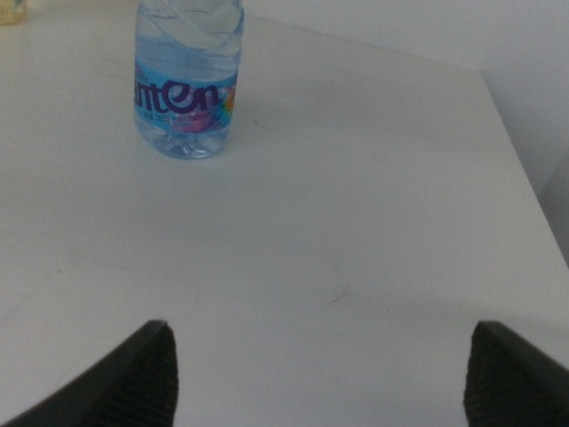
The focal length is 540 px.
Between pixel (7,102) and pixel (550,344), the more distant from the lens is pixel (7,102).
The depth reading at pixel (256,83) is 472 millimeters.
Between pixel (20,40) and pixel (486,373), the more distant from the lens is pixel (20,40).
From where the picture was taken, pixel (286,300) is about 297 millimeters away.
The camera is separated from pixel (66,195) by 322 millimeters.
